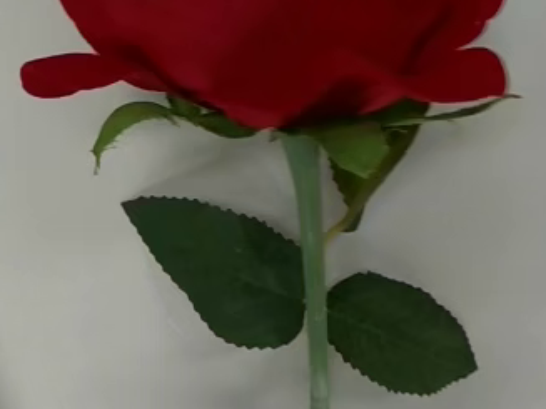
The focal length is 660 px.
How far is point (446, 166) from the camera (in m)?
0.185
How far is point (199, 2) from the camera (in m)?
0.099
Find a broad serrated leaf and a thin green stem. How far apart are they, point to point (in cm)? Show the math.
Broad serrated leaf: pixel (393, 336), depth ≈ 19.0 cm
Thin green stem: pixel (318, 388), depth ≈ 17.8 cm
Gap across the image ≈ 2.5 cm
Depth gap = 19.0 - 17.8 = 1.2 cm
Straight-line distance = √(gap across the image² + depth gap²) = √(2.5² + 1.2²) = 2.8 cm
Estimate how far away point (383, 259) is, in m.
0.189
